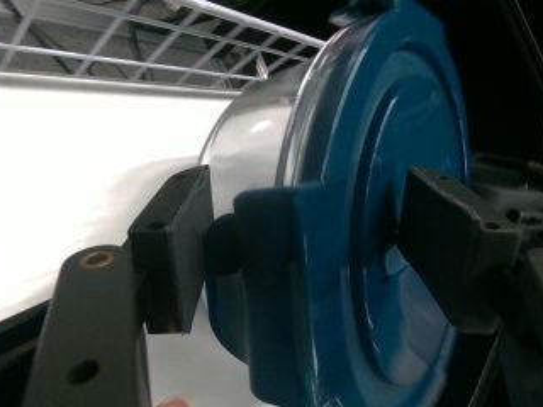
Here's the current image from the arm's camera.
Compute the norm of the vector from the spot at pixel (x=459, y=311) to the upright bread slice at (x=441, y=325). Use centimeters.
Upright bread slice not found.
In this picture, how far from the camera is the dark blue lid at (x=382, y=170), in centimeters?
10.2 cm.
